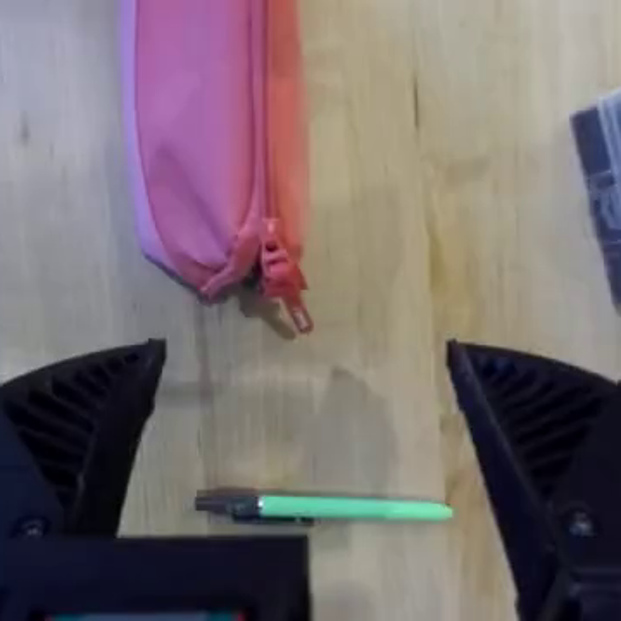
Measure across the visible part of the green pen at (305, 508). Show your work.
True size: about 14.3 cm
Edges: (195, 502), (448, 517)
Size in the image = sqrt((448 - 195)^2 + (517 - 502)^2) = 253 px
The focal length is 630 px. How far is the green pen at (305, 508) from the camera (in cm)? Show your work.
Distance = focal length * true size / size in the image = 630 * 14.3 / 253 = 35.6 cm
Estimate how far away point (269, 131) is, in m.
0.26
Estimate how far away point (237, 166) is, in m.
0.26
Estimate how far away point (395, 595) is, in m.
0.36
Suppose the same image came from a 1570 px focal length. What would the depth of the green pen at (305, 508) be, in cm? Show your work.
Distance = focal length * true size / size in the image = 1570 * 14.3 / 253 = 88.7 cm
